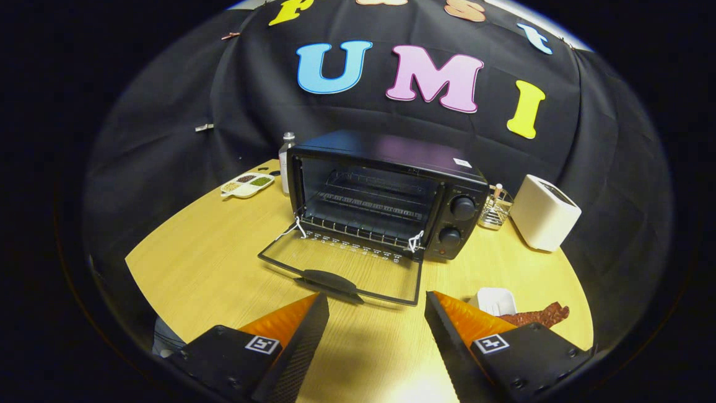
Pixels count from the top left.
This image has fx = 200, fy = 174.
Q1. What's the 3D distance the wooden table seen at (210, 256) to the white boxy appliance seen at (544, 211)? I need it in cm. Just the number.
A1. 76.9

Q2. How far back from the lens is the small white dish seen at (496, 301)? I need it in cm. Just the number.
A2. 22.8

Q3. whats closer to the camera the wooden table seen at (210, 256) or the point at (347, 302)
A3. point at (347, 302)

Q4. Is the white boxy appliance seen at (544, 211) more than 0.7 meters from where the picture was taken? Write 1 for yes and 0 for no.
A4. 0

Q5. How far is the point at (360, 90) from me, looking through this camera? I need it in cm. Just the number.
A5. 69.0

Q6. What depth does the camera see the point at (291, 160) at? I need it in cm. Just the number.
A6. 33.5

